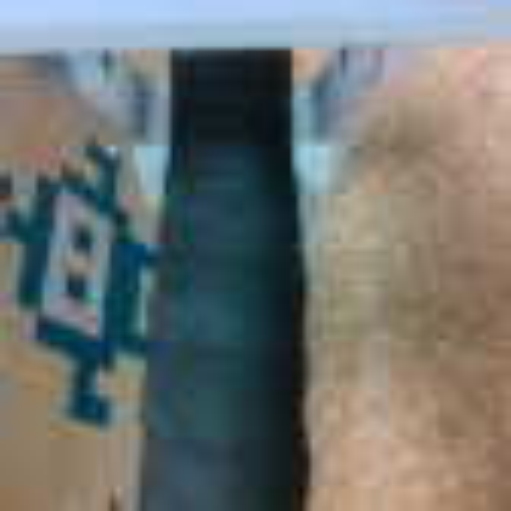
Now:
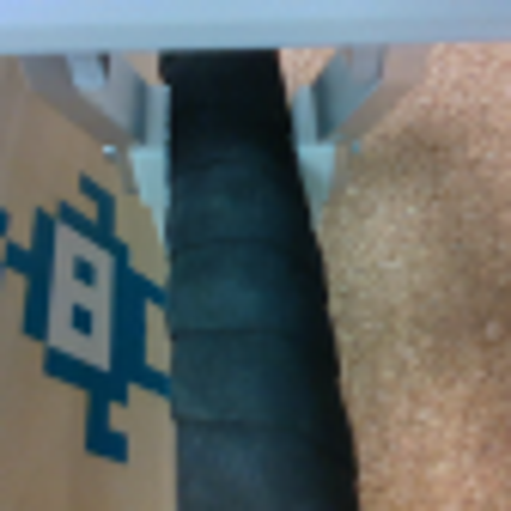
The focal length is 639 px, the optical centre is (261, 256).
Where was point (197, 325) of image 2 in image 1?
moved
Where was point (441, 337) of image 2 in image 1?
out of view
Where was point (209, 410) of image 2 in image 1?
moved
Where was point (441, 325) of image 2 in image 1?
out of view
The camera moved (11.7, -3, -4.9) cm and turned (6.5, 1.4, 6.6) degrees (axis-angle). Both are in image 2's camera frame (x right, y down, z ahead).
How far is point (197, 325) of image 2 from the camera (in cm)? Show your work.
Same point in image 1: it moved, so can't triangulate
Depth ≈ 12.4 cm
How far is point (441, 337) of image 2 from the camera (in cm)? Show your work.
Same point in image 1: out of view, so can't triangulate
Depth ≈ 26.4 cm
